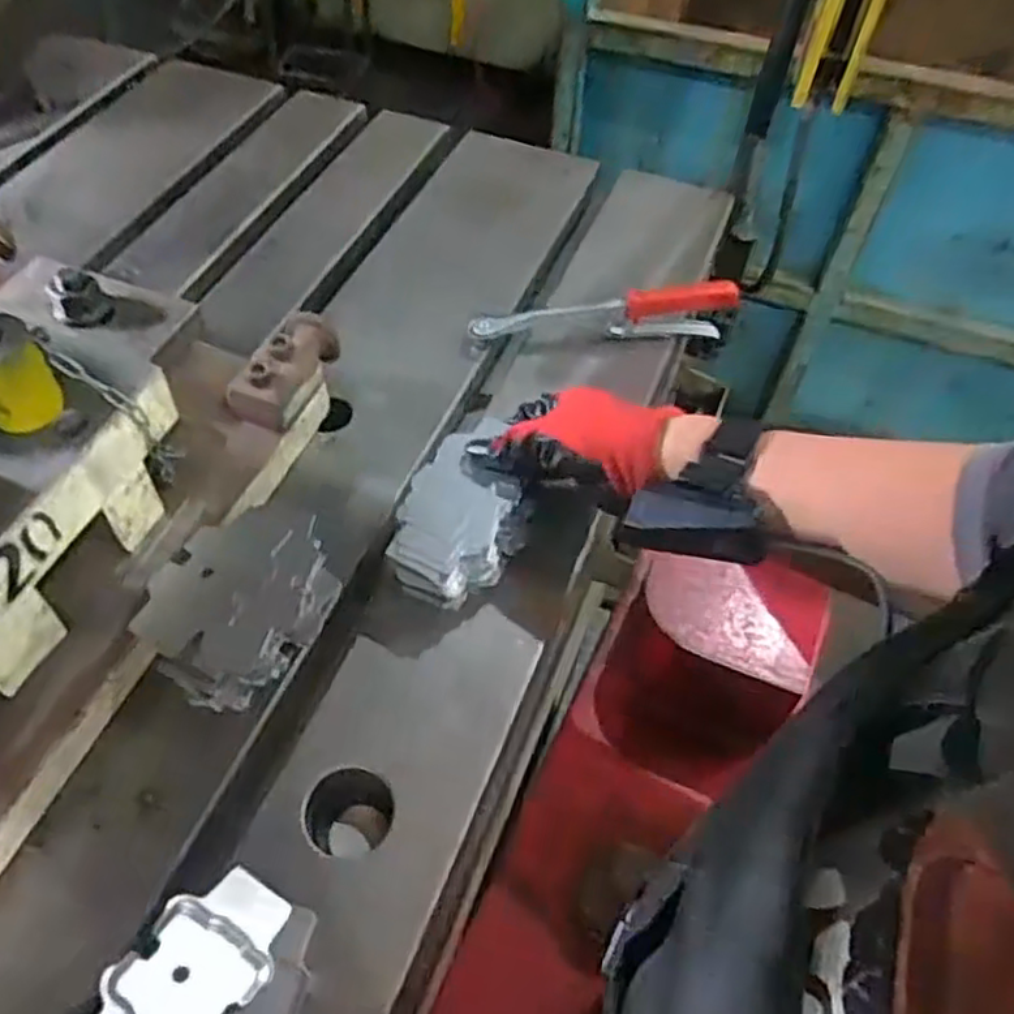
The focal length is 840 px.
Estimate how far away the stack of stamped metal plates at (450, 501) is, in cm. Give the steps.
Opposite edges: (509, 425), (401, 583)
Actual size ≈ 13.0 cm
Size in pixels = √((509 - 401)² + (583 - 425)²) = 191 px
Depth = focal length · actual size / size in pixels = 840 · 13.0 / 191 = 57.2 cm
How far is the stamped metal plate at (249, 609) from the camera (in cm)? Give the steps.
Opposite edges: (162, 671), (315, 517)
Actual size ≈ 13.3 cm
Size in pixels = √((315 - 162)² + (671 - 517)²) = 217 px
Depth = focal length · actual size / size in pixels = 840 · 13.3 / 217 = 51.5 cm
